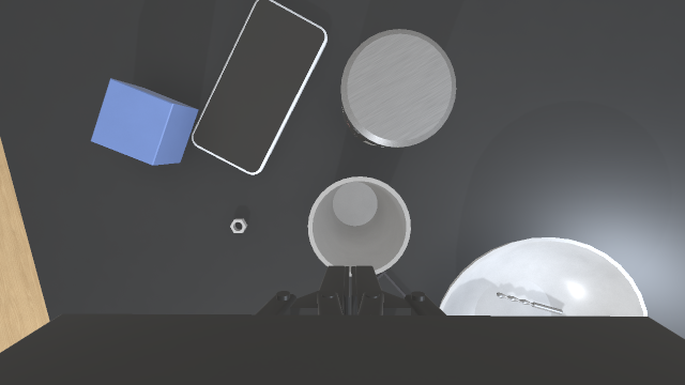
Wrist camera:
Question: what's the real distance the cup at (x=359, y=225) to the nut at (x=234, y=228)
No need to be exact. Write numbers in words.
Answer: twelve centimetres

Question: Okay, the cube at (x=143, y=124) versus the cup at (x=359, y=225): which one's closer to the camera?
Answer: the cube

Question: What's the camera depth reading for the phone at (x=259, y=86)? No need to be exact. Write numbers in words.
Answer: thirty-four centimetres

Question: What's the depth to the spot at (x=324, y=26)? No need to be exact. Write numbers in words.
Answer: thirty-four centimetres

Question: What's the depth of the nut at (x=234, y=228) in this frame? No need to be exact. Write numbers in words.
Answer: thirty-six centimetres

